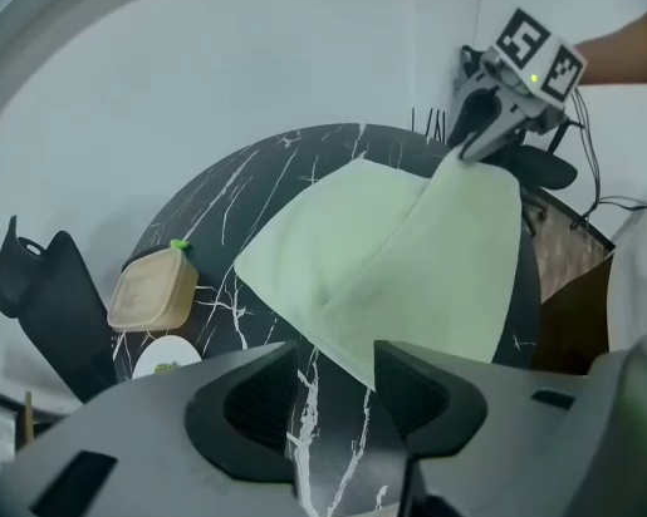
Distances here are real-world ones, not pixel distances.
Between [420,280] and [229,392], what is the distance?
19.4cm

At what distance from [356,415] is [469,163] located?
1.060 ft

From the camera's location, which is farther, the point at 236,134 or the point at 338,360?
the point at 236,134

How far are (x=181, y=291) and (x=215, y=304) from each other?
0.050 m

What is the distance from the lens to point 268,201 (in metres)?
0.330

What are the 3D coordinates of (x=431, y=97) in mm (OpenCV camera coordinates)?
(643, -981, 823)

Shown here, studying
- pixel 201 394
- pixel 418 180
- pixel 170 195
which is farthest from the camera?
pixel 170 195

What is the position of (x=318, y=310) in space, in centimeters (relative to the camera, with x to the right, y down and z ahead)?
(-0.5, 5.5, 19.5)

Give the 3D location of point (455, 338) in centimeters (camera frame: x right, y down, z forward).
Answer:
(12.5, 7.8, 15.1)

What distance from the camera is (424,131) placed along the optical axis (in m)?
0.951

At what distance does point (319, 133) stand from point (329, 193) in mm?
309

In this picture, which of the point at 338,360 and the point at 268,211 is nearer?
the point at 338,360

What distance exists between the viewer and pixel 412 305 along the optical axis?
176 millimetres

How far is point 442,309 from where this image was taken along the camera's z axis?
168mm

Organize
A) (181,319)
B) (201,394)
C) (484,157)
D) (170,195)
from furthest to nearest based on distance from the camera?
(170,195) > (181,319) > (484,157) > (201,394)

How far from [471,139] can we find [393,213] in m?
0.144

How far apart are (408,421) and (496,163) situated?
0.302m

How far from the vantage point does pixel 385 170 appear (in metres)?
0.312

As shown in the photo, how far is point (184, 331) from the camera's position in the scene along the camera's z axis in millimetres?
216

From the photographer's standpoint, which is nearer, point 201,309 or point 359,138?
point 201,309

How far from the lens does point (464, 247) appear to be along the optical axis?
0.196 m

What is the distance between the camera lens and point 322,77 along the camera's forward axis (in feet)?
1.875

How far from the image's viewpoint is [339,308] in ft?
0.627
